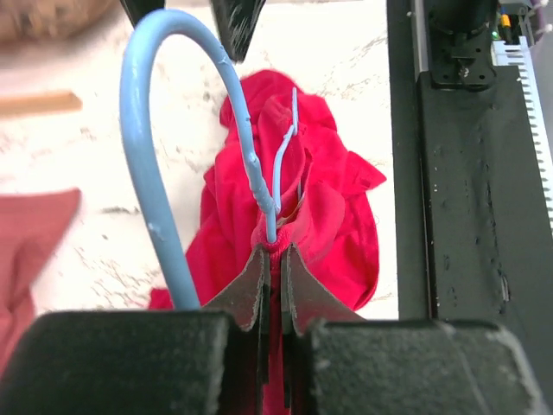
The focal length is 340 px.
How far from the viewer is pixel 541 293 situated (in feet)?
1.020

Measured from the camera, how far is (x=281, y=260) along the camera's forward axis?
0.391ft

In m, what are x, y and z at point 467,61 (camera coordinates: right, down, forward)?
(0.220, -0.175, 0.398)

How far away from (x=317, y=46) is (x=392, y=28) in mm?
106

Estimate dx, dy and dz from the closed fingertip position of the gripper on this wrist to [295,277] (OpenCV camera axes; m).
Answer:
(0.006, 0.002, -0.048)

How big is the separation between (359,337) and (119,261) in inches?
15.10

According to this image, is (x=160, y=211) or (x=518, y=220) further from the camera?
(x=518, y=220)

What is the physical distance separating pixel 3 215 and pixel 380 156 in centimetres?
44.2

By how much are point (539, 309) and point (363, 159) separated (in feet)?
0.707

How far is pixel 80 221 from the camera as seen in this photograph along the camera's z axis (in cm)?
38.8

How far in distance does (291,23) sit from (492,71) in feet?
0.857

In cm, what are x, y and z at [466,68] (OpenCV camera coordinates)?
(21.7, -16.5, 39.5)

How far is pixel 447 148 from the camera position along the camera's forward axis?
373mm

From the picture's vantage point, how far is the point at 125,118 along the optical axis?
0.217 feet

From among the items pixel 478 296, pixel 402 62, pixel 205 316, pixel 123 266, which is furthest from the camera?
pixel 402 62

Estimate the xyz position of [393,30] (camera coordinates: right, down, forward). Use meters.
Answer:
(0.150, -0.239, 0.450)

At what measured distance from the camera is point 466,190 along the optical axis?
13.93 inches

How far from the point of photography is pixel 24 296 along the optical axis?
35.8cm

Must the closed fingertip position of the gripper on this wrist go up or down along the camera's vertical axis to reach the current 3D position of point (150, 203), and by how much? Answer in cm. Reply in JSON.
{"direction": "up", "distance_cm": 2.0}

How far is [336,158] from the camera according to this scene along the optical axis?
0.358 m

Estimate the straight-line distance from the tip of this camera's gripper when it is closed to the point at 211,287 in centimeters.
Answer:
16.1

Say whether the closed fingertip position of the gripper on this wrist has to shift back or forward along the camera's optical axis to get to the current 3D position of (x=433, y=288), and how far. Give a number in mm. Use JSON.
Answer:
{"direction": "forward", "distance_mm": 179}

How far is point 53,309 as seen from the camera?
0.357m

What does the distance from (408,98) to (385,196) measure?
0.450 feet

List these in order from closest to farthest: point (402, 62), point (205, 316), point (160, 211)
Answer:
point (205, 316)
point (160, 211)
point (402, 62)

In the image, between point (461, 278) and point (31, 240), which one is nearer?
point (461, 278)
